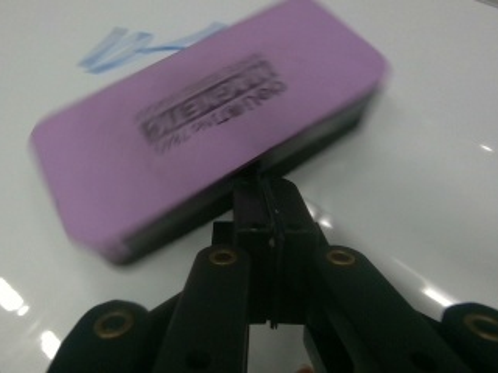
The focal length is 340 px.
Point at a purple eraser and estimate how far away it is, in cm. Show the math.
Position in the image: (248, 98)
Opposite edges: (57, 205), (368, 45)
Size in the image = √((368 - 57)² + (205 - 45)²) = 350 px
Physical size ≈ 10.9 cm
Depth = focal length × physical size / size in the image = 340 × 10.9 / 350 = 10.6 cm
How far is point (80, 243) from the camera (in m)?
0.089
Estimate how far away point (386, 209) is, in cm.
11.6
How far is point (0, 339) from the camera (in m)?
0.108
